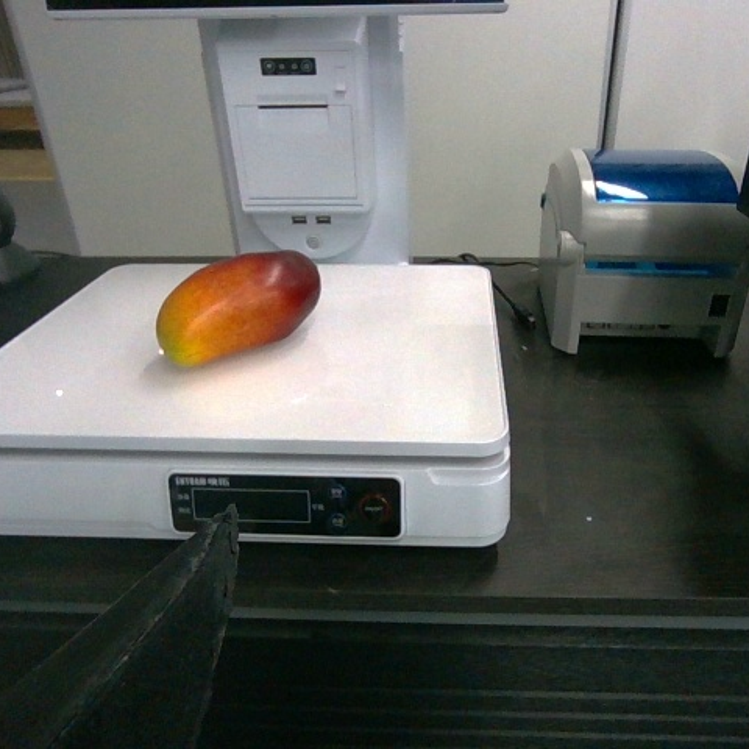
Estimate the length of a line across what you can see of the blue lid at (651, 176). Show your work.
Physical size ≈ 12.0 cm
Edges: (593, 176), (731, 176)
Apparent size = 731 - 593 = 138 px
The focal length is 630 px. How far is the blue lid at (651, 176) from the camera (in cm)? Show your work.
Depth = focal length · physical size / apparent size = 630 · 12.0 / 138 = 54.8 cm
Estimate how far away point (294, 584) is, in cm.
36.3
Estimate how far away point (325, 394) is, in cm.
38.3
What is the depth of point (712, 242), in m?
0.55
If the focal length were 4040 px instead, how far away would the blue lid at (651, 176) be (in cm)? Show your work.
Depth = focal length · physical size / apparent size = 4040 · 12.0 / 138 = 351.3 cm
